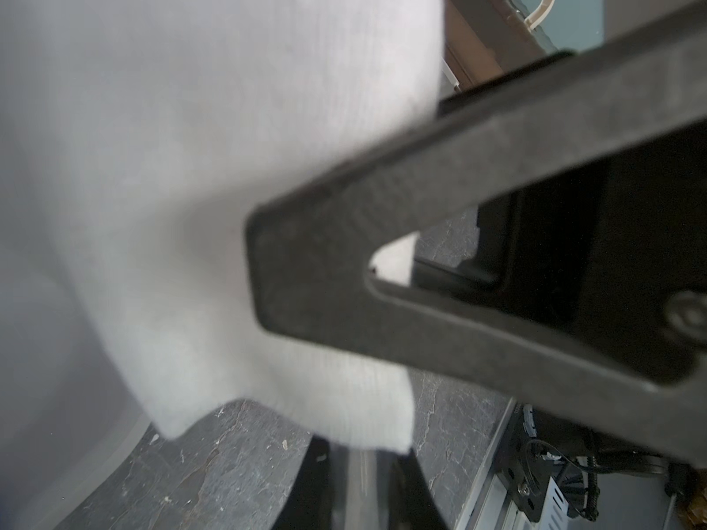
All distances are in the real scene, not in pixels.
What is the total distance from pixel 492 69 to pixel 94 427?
50.6 cm

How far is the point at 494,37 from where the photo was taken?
0.36 metres

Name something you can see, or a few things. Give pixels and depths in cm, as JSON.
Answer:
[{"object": "white cloth", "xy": [134, 206], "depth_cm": 4.7}]

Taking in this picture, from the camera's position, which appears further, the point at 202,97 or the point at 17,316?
the point at 17,316

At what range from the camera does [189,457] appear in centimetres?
20.1

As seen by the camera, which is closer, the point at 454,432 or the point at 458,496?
the point at 458,496

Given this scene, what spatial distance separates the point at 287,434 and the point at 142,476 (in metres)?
0.09

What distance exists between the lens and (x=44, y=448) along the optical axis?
17.0 centimetres

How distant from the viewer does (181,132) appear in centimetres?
4.4

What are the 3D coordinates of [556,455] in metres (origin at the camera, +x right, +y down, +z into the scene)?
(0.245, 0.215, 0.359)

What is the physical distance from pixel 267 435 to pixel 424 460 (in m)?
0.16

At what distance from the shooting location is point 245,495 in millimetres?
209

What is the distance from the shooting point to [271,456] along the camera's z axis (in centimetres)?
22.6

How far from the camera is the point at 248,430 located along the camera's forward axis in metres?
0.23

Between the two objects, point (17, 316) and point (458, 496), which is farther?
point (458, 496)

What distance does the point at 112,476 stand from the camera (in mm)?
180

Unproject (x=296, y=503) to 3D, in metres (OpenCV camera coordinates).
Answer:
(-0.012, 0.046, 0.062)

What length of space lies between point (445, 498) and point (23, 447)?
12.41 inches
